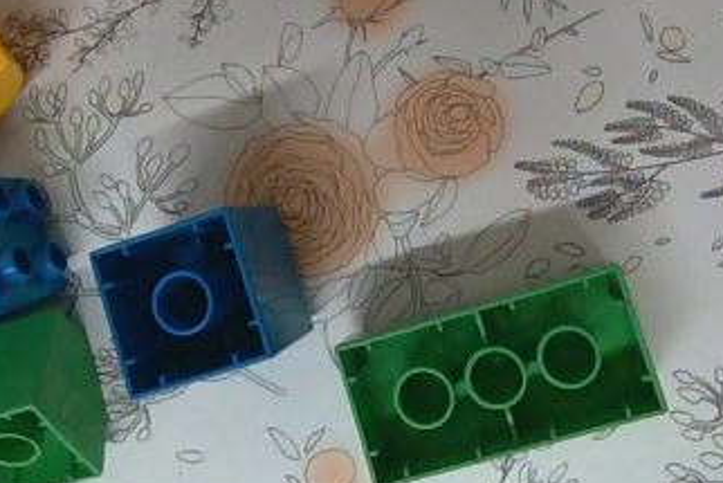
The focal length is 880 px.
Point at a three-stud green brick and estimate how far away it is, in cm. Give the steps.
Position in the image: (544, 365)
Edge pixels: (354, 418), (640, 338)
Apparent span = √((640 − 354)² + (418 − 338)²) = 297 px
Physical span ≈ 6.4 cm
Depth = focal length × physical span / apparent span = 880 × 6.4 / 297 = 19.0 cm
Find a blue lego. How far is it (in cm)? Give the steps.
Position in the image: (205, 297)
Edge pixels: (110, 324), (295, 268)
Apparent span = √((295 − 110)² + (324 − 268)²) = 193 px
Physical span ≈ 4.4 cm
Depth = focal length × physical span / apparent span = 880 × 4.4 / 193 = 20.1 cm
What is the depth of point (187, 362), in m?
0.181
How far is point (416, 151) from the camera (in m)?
0.215
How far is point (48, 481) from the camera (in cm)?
21.1
